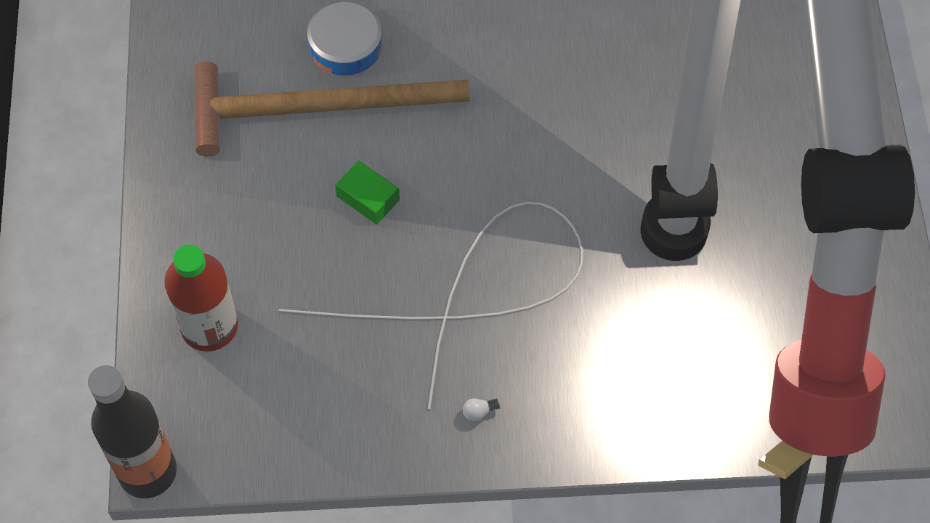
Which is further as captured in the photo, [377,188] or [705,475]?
[377,188]

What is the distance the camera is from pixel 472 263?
70.23 inches

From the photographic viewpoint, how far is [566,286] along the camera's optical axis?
1.769 metres

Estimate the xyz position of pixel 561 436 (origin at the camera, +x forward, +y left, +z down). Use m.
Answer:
(1.693, -0.100, 0.180)

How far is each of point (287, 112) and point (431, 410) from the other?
0.391 m

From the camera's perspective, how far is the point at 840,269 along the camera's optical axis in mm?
1095

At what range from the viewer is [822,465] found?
168.1cm

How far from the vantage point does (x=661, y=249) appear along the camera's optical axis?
176.9 centimetres

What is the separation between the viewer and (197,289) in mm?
1628

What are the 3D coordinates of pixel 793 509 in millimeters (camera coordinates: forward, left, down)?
(1193, -237, 180)

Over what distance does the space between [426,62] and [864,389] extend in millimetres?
888

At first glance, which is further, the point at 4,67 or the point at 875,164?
the point at 4,67

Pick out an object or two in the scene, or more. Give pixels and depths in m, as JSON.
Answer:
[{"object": "bottle", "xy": [200, 299], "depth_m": 1.635}, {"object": "hammer", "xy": [304, 102], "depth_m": 1.849}]

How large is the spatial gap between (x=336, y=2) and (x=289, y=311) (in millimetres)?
384

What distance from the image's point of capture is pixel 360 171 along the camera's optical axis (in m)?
1.803

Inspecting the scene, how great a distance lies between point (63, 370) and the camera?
2.455 meters

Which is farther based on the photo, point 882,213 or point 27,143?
point 27,143

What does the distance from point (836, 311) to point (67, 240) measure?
168.5cm
